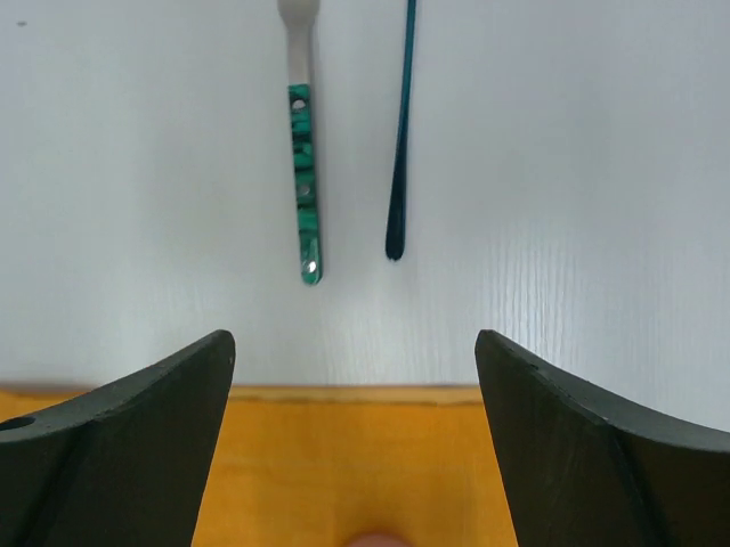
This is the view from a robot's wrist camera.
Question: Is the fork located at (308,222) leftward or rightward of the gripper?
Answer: left

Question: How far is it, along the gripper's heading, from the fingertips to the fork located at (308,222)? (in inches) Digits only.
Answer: 4.7

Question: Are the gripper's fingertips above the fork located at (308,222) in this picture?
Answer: no

